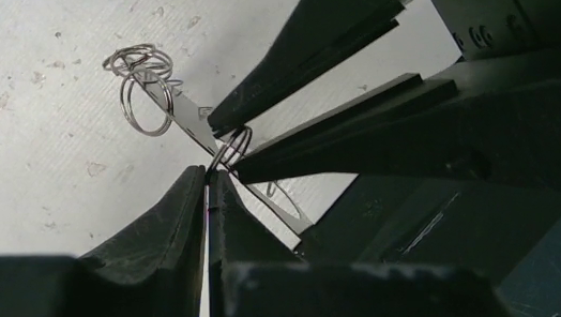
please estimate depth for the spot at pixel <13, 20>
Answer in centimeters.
Its depth is about 28.6 centimeters.
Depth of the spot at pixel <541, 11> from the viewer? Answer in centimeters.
Roughly 9.3 centimeters.
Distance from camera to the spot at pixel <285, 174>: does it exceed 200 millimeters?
No.
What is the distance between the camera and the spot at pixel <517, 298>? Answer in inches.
Close to 14.5 inches.
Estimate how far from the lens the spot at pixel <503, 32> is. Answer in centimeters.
The camera is 11.1 centimeters from the spot at pixel <503, 32>.
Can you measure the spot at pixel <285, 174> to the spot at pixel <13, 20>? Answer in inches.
Looks like 10.0 inches.
